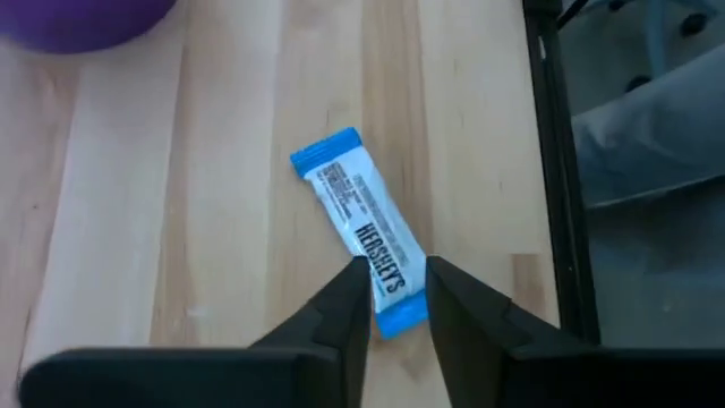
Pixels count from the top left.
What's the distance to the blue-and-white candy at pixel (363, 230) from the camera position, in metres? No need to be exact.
About 0.16 metres
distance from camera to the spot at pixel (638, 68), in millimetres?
About 1207 millimetres
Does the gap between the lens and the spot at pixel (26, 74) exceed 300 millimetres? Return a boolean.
False
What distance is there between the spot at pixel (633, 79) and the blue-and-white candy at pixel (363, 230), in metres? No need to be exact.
About 1.43 metres
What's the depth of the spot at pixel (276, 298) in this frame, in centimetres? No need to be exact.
About 16 centimetres
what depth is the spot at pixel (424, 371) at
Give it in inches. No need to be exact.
About 6 inches
